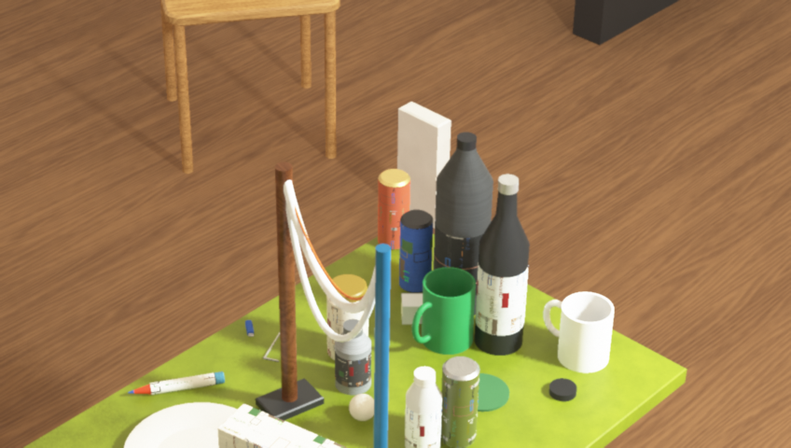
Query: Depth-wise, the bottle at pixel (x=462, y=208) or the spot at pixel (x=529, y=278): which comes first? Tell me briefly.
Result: Should be the bottle at pixel (x=462, y=208).
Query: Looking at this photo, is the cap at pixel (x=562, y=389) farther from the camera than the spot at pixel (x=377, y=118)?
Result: no
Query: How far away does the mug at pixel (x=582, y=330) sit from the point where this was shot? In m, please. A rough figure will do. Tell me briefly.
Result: About 2.6 metres.
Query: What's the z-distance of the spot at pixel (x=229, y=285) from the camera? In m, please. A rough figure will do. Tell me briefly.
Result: Estimated at 4.0 metres.
